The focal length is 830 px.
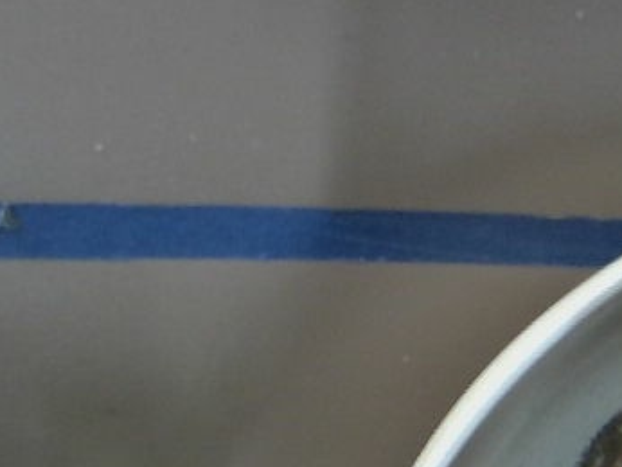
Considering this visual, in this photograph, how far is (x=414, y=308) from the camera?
16.1 centimetres

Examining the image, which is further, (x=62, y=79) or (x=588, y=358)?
(x=588, y=358)

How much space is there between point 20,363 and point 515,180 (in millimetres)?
98

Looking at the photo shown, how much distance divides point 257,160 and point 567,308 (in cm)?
5.8

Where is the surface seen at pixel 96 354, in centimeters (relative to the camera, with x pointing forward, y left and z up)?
(15.0, 3.9, -2.2)

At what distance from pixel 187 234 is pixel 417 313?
0.154 ft

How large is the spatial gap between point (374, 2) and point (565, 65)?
0.04m

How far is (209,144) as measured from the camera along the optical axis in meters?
0.15

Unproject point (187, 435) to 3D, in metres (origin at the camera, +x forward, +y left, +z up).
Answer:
(0.156, 0.024, -0.039)

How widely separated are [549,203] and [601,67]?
0.087 feet

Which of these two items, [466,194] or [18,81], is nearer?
[18,81]

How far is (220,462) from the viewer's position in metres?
0.16

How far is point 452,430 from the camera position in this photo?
0.14 m

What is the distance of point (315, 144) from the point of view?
0.496 ft

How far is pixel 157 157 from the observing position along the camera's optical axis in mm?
146

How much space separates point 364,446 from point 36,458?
0.208 ft

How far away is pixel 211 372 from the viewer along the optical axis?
15.5cm

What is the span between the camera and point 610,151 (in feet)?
0.54

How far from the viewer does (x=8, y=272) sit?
0.470ft

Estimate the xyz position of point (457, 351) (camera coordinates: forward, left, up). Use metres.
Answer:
(0.165, -0.029, -0.023)
